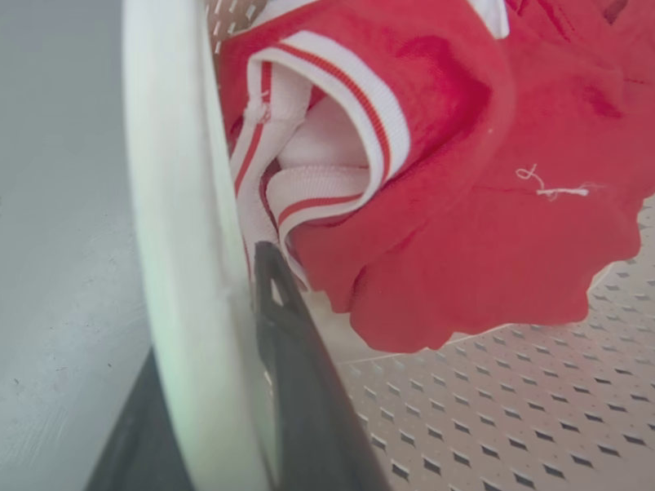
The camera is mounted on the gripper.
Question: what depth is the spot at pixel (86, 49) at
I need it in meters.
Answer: around 0.387m

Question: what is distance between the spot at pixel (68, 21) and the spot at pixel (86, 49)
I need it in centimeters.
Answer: around 3.7cm

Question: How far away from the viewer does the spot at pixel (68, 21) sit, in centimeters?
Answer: around 38.0cm

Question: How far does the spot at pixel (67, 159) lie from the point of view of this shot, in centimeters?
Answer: around 38.5cm

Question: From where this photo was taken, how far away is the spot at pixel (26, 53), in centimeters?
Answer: around 36.8cm

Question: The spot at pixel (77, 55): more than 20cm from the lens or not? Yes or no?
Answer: yes

